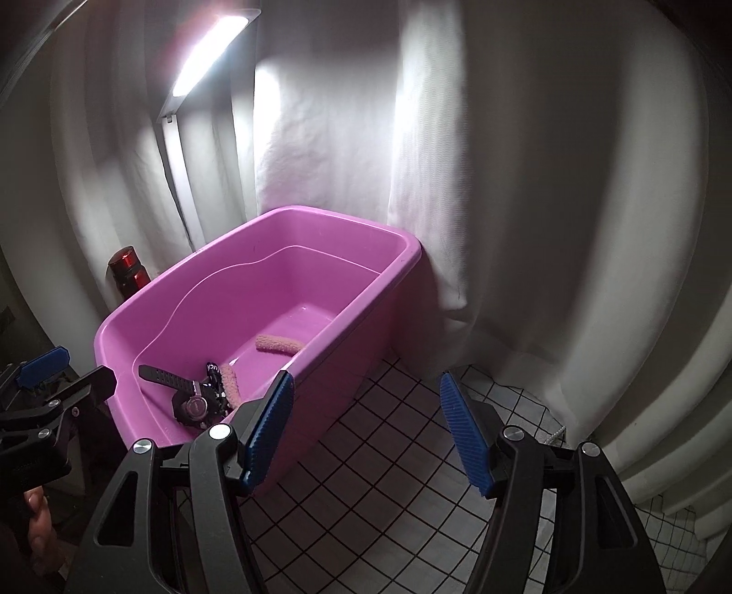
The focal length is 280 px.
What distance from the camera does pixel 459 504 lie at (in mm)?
257

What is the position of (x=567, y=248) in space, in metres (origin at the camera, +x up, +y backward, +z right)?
(0.066, -0.238, 0.211)

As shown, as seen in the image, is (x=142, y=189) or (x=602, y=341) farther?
(x=142, y=189)

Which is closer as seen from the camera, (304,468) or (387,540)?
(387,540)

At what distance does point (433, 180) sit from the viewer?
9.36 inches

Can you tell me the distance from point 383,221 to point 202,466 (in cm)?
39.4

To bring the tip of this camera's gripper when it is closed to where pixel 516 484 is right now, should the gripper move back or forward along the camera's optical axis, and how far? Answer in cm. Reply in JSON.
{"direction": "back", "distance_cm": 7.6}

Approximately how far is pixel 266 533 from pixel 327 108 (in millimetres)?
540

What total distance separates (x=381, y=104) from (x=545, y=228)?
25.0 cm

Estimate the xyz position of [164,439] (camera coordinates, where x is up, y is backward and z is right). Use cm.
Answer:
(-11.8, -18.8, -18.6)

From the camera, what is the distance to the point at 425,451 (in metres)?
0.313

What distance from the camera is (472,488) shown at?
270 mm

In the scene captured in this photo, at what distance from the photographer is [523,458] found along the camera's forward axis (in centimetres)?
6.2

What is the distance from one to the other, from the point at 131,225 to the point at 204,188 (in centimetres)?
19.2

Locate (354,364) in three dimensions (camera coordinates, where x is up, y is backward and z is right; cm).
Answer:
(-6.1, -31.5, -1.4)

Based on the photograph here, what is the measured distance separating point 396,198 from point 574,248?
212 mm

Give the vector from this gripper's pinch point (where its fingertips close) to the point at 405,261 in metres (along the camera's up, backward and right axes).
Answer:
(0.086, -0.151, 0.037)

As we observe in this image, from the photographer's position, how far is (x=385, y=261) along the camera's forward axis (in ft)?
1.173

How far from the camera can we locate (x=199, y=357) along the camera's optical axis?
36.2 centimetres

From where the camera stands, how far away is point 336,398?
309 mm

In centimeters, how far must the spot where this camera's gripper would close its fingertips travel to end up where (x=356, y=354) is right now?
17.3

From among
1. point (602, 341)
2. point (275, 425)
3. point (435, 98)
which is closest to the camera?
point (275, 425)

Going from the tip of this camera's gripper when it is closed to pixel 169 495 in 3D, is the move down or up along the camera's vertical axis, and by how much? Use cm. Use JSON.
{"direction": "down", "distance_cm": 1.9}

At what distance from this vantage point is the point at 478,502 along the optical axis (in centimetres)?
25.5

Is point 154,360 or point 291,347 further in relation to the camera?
point 291,347

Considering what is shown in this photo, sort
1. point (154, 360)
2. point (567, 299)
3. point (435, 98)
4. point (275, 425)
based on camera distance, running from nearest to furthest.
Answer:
point (275, 425)
point (435, 98)
point (567, 299)
point (154, 360)

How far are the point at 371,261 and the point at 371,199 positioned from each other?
100mm
